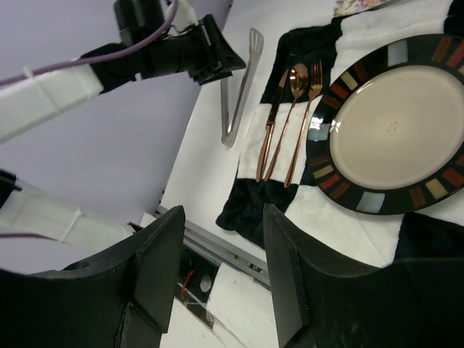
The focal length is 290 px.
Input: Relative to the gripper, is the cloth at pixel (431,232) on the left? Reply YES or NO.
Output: NO
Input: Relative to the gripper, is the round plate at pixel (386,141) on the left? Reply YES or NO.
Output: NO
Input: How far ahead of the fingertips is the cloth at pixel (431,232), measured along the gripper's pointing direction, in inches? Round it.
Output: 2 in
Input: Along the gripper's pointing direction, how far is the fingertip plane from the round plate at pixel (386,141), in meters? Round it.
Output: 0.17 m
